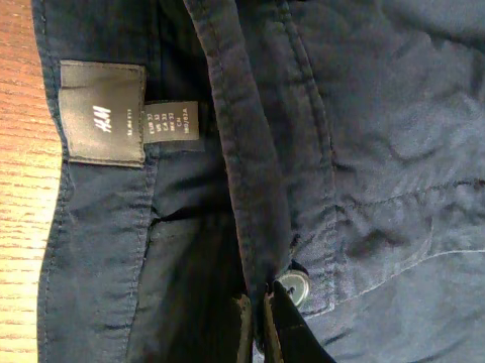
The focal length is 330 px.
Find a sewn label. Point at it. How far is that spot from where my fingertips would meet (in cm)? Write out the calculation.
Where the fingertips would meet: at (254, 298), depth ≈ 9.5 cm
Sewn label: at (101, 91), depth ≈ 12.5 cm
Forward = object depth - fingertip depth = 12.5 - 9.5 = 3.0 cm
Right of the fingertips ≈ -5.9 cm
Down from the fingertips ≈ -6.9 cm
Total distance = sqrt(forward^2 + right^2 + down^2) = sqrt(3.0^2 + (-5.9)^2 + (-6.9)^2) = 9.6 cm
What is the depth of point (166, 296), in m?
0.150
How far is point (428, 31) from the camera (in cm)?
15.9
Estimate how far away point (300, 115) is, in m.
0.149
